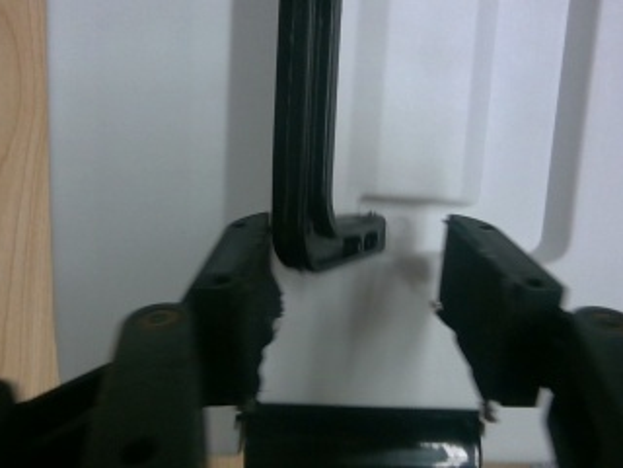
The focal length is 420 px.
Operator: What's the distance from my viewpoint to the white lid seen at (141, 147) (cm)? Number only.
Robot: 10.0
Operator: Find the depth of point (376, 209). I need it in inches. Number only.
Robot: 4.8
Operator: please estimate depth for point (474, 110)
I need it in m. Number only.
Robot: 0.122
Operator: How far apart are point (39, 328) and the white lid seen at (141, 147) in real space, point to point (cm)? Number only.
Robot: 22.4
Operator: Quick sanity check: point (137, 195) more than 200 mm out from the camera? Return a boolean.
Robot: false
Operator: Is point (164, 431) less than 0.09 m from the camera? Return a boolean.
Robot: true
